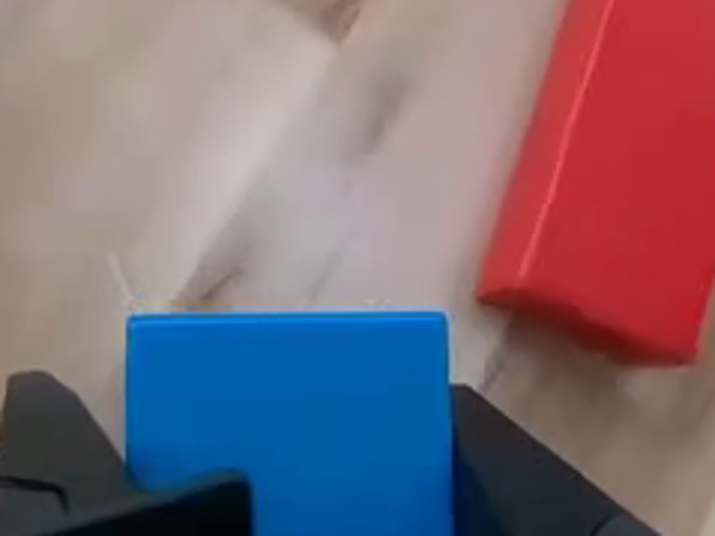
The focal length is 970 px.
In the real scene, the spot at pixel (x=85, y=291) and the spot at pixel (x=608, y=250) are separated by seven centimetres, point to point.
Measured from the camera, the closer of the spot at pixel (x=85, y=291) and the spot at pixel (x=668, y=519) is the spot at pixel (x=85, y=291).
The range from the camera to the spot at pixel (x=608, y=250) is fourteen centimetres.
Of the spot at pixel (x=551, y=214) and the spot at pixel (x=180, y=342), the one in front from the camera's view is the spot at pixel (x=180, y=342).
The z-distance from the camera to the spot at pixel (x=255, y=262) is fourteen centimetres.
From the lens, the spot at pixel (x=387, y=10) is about fifteen centimetres away.
